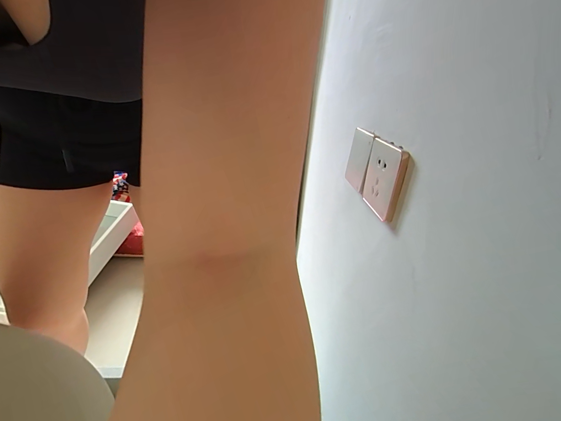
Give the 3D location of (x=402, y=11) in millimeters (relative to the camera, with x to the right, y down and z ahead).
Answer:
(144, -235, 307)

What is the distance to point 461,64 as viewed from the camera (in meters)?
0.196

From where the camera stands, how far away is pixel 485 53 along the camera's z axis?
16.4 cm

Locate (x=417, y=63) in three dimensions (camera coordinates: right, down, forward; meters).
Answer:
(0.146, -0.157, 0.277)

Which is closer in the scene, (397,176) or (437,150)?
(437,150)

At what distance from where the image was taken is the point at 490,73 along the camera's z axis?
15.2 centimetres

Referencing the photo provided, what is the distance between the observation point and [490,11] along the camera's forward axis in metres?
0.168

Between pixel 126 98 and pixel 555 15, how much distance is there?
0.281 meters

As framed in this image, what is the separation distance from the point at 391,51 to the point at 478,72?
0.640 feet

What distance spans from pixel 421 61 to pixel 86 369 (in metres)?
0.475

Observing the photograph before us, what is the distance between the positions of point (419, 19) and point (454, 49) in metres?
0.099

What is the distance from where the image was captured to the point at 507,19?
144 mm

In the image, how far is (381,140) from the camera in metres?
0.338

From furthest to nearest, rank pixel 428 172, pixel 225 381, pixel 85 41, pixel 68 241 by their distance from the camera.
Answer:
pixel 68 241, pixel 428 172, pixel 85 41, pixel 225 381

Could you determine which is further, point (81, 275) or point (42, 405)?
point (81, 275)

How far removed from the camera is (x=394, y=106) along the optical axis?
12.63 inches

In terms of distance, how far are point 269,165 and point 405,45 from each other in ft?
0.954

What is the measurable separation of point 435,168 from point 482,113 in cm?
8.7

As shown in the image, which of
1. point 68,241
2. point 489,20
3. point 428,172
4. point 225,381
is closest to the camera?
point 225,381

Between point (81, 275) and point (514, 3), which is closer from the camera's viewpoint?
point (514, 3)

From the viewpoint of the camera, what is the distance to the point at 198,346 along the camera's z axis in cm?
9.6

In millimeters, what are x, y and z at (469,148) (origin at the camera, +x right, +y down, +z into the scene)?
(137, -45, 188)

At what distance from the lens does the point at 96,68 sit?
0.221 m
